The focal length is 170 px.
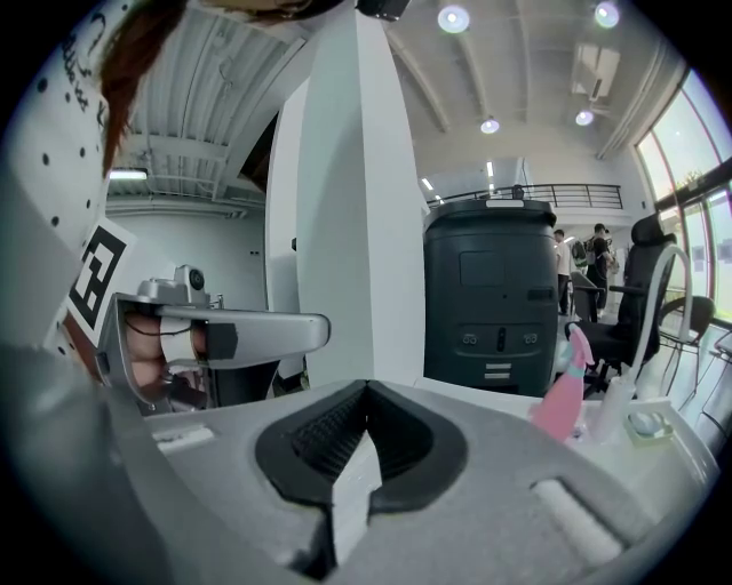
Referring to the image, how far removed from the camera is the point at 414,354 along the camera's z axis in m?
0.393

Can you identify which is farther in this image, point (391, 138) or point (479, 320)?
point (479, 320)

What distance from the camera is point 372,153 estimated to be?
0.817 ft

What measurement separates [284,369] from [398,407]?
49.60 inches

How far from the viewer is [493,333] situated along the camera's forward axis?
1.705ft

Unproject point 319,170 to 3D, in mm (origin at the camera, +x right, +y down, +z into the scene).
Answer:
(-97, -244, 298)

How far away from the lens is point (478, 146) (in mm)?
3610

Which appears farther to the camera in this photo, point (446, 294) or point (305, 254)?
point (446, 294)

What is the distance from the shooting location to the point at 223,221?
102.69 inches

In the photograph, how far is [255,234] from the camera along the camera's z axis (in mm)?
3145

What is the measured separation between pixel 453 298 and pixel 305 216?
528mm

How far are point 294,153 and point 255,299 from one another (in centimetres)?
305.4

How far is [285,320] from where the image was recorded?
98 mm

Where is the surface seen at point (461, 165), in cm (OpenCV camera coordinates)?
(292.1, -398.2, 428.2)

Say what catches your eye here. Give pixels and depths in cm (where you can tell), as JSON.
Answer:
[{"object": "white pillar", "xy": [342, 227], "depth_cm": 27.4}, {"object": "curved faucet", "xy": [651, 302]}, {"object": "pink spray bottle", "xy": [562, 393]}, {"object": "black cabinet", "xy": [499, 298], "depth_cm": 50.6}]

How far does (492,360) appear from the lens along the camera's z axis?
0.523 meters

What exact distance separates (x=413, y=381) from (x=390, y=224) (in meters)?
0.369

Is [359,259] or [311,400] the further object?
[359,259]
